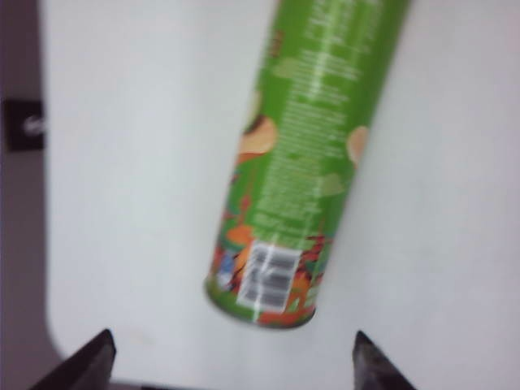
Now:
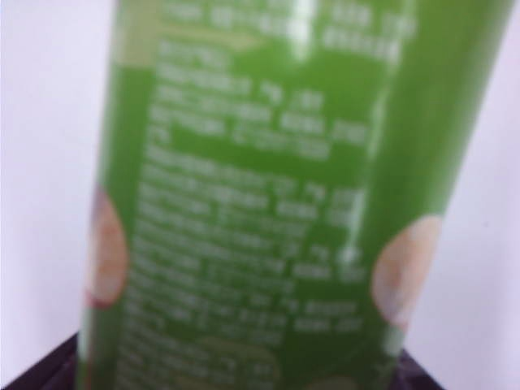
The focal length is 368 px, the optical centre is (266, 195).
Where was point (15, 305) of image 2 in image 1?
[154, 190]
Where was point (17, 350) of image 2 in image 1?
[151, 216]
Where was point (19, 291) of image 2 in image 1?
[157, 183]
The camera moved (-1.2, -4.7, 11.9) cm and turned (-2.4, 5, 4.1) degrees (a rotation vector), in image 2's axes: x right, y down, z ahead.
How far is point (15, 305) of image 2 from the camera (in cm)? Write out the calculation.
In image 1: (154, 190)
Lens distortion: small
With the camera's turn undone = (154, 190) rotated by (2.4, -5, -4.1) degrees = (117, 184)
Disparity in y = 184 - 305 = -121 px
Pixels from centre = 184 - 195 = -11 px
Depth = (focal length * move down - pixels from centre * move ahead) / disparity = (368 * (-4.7) - (-11) * 11.9) / (-121) = (-1729.6 - (-130.9)) / (-121) = -1598.7 / (-121) = 13.2 cm
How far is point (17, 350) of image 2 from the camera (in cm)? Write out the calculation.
In image 1: (151, 216)
Lens distortion: small
With the camera's turn undone = (151, 216) rotated by (2.4, -5, -4.1) degrees = (116, 211)
Disparity in y = 211 - 350 = -139 px
Pixels from centre = 211 - 195 = 16 px
Depth = (focal length * move down - pixels from centre * move ahead) / disparity = (368 * (-4.7) - 16 * 11.9) / (-139) = (-1729.6 - 190.4) / (-139) = -1920 / (-139) = 13.8 cm
